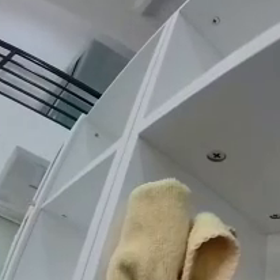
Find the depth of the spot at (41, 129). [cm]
Its depth is about 208.0 centimetres.
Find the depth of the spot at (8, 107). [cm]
Its depth is about 200.3 centimetres.
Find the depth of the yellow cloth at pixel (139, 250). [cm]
Its depth is about 10.1 centimetres.
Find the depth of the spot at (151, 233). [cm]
Its depth is about 10.3 centimetres.
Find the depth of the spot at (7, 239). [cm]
Its depth is about 457.1 centimetres.
